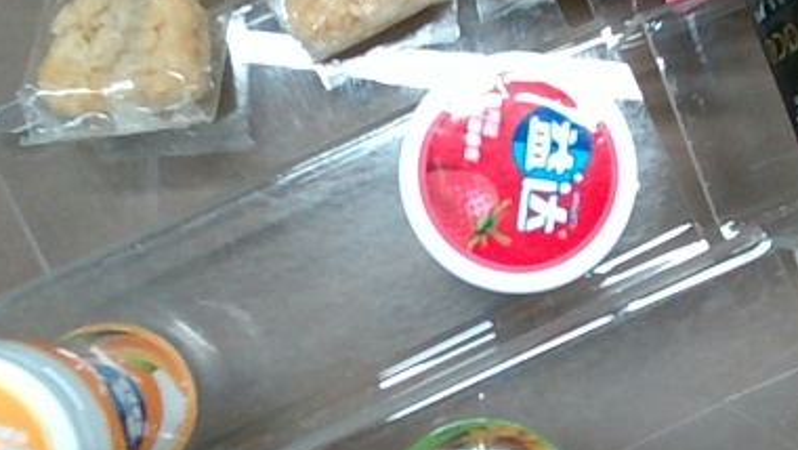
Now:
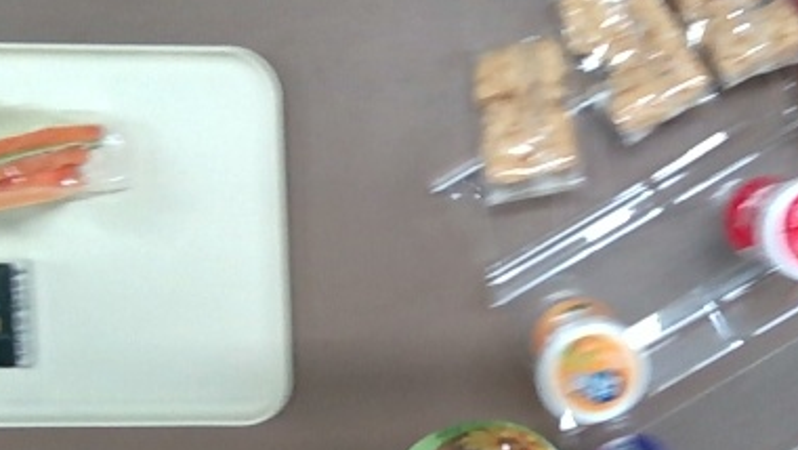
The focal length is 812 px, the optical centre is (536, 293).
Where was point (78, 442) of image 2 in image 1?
out of view
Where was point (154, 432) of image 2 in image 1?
out of view
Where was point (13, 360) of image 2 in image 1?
out of view
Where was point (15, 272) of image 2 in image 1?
out of view
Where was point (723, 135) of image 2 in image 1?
hidden
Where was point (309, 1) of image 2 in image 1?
out of view
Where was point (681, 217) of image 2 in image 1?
hidden
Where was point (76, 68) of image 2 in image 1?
out of view
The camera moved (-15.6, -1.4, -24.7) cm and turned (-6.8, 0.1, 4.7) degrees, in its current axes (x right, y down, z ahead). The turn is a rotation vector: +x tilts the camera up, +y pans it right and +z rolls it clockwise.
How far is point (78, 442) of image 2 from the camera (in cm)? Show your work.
In image 1: out of view, so can't triangulate
Depth by eye ≈ 59.0 cm
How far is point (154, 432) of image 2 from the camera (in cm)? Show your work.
In image 1: out of view, so can't triangulate
Depth by eye ≈ 59.2 cm
